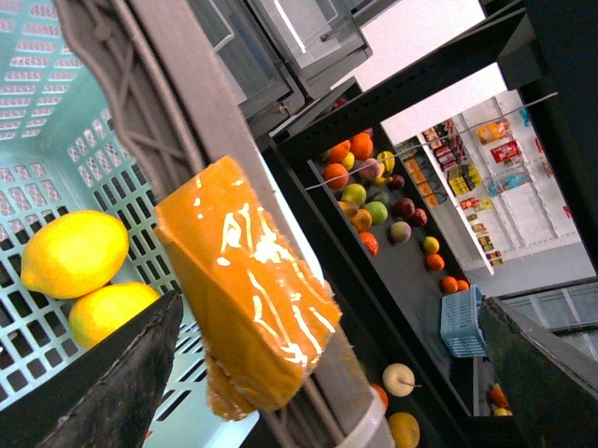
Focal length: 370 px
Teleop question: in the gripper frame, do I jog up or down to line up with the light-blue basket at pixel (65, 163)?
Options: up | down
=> down
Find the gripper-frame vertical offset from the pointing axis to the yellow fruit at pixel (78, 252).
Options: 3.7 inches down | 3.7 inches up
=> 3.7 inches down
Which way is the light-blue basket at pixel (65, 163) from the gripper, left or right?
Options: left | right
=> left
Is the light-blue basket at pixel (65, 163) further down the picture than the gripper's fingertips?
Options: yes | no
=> no
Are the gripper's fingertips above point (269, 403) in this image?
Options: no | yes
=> yes
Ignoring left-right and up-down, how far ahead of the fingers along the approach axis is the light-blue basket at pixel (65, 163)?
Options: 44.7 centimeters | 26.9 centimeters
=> 26.9 centimeters
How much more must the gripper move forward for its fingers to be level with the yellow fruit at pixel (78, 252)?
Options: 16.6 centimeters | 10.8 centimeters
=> 16.6 centimeters
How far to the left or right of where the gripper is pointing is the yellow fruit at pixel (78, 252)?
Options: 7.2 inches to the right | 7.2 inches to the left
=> 7.2 inches to the left
